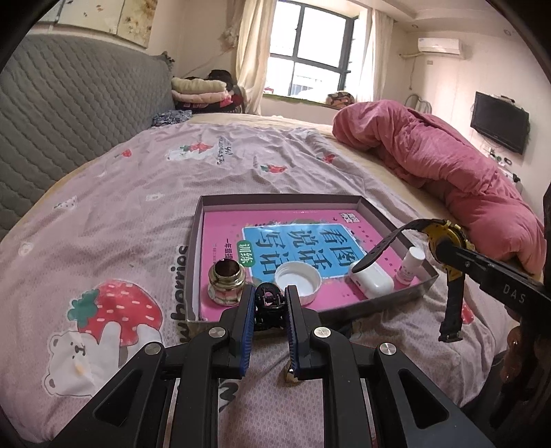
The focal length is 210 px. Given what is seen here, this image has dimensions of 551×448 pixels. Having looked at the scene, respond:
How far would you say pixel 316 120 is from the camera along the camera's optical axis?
271.0cm

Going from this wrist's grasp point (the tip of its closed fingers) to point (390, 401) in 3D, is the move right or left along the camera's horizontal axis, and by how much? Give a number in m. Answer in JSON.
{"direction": "right", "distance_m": 0.036}

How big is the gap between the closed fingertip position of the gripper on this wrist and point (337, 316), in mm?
95

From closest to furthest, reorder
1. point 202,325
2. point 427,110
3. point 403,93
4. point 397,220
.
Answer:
point 202,325 → point 397,220 → point 427,110 → point 403,93

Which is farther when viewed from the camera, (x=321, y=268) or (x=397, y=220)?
(x=397, y=220)

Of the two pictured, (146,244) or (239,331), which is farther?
(146,244)

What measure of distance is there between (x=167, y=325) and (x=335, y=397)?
17.7 centimetres

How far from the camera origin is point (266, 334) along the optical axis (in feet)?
0.587

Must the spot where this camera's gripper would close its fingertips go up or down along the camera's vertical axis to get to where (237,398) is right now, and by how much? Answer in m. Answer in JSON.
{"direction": "down", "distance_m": 0.094}

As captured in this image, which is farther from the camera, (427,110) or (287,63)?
(287,63)

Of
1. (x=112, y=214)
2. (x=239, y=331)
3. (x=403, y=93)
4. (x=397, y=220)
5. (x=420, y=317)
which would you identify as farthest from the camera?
(x=403, y=93)

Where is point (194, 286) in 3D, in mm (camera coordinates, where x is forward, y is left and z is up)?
(200, 78, -51)

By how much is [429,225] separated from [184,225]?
0.314 metres

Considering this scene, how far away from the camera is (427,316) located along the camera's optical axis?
214 millimetres

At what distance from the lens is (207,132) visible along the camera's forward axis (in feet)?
2.496

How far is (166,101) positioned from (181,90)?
0.288 m

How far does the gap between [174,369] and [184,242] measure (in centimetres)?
23.6

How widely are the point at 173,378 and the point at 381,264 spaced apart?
292mm

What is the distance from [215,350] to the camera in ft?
0.231

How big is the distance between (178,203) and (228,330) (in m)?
0.323

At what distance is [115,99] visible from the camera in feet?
2.013

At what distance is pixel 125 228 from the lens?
0.266 m

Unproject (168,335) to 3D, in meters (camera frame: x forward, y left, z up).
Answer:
(0.164, 0.095, -0.091)

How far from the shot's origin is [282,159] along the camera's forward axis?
2.001 feet

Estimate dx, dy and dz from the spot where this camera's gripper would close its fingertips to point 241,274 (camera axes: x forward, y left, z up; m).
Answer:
(0.071, 0.029, -0.002)

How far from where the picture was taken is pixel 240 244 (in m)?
0.283

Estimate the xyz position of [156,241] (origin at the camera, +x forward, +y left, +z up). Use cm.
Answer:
(26.4, 16.0, -0.7)
